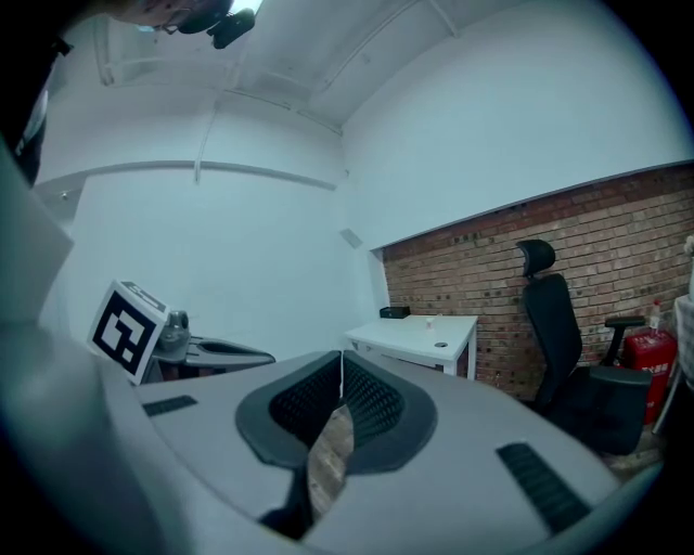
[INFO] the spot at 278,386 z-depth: 6.2 centimeters
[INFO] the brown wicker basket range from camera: not in the image
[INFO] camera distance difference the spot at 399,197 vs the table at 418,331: 25.0 centimeters
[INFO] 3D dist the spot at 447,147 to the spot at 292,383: 142.1 centimeters
